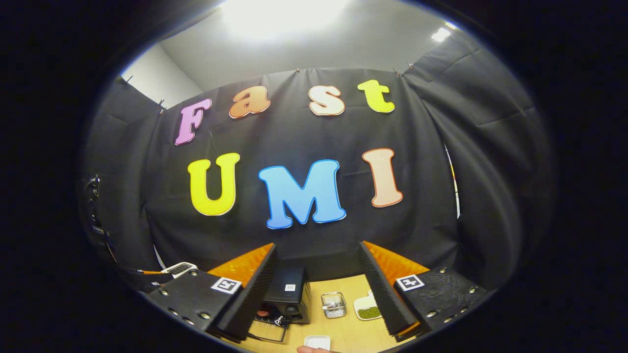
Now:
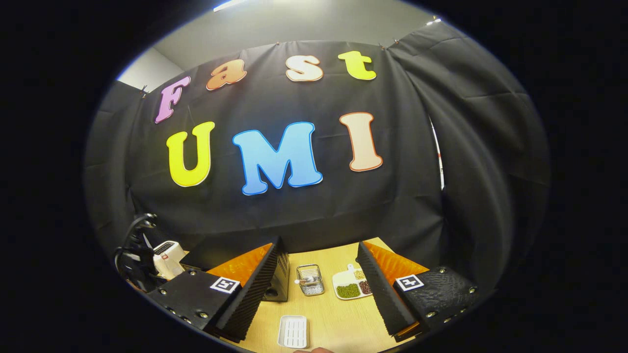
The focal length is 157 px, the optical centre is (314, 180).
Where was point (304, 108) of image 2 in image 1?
[328, 143]
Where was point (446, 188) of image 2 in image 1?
[461, 217]
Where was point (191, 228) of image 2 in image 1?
[211, 254]
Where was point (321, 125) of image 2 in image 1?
[345, 161]
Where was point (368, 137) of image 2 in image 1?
[389, 173]
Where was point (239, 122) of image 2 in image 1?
[264, 155]
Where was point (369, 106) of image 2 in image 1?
[389, 141]
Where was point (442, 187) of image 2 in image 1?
[458, 216]
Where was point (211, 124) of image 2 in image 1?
[236, 156]
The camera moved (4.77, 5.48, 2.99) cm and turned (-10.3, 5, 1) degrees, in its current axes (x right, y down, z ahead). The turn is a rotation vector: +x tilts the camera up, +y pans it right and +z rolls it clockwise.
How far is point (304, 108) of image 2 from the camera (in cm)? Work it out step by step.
In image 1: (328, 143)
Lens distortion: too large to triangulate
Depth ≈ 63.4 cm
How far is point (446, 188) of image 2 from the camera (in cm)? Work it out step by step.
In image 1: (461, 217)
Lens distortion: too large to triangulate
Depth ≈ 60.9 cm
